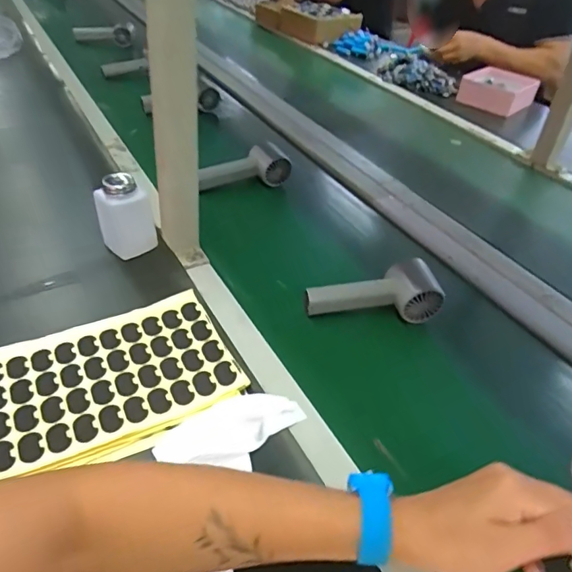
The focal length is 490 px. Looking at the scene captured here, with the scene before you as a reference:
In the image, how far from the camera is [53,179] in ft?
3.656

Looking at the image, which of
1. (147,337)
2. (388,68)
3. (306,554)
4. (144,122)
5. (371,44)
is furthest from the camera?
(371,44)

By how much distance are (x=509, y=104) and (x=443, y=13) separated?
69.8 centimetres

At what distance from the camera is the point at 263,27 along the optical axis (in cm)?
174.0

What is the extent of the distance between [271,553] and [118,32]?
142.7cm

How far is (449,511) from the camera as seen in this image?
0.302 metres

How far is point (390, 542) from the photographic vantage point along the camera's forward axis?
313 mm

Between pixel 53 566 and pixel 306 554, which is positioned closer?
pixel 53 566

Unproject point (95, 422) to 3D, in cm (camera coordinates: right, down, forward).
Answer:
(-16.9, 12.1, 44.0)

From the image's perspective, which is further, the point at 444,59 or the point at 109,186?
the point at 444,59

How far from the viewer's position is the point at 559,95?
890 mm

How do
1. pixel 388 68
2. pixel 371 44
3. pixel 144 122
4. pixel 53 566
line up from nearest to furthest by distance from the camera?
pixel 53 566 < pixel 144 122 < pixel 388 68 < pixel 371 44

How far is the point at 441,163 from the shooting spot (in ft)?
3.541

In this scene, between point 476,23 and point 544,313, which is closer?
point 544,313

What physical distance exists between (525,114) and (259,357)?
115.1 cm

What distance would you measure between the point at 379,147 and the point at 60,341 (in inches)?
35.20

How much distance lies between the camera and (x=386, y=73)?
1.325 m

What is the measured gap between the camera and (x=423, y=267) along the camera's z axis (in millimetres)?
564

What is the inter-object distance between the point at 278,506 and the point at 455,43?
1.486m

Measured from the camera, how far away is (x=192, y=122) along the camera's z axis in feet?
1.764

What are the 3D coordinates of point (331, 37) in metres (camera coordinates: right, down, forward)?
(0.150, -0.810, 1.614)

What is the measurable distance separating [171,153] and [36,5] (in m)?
1.590

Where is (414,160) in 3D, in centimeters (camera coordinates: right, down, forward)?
(29.1, -28.3, 111.5)
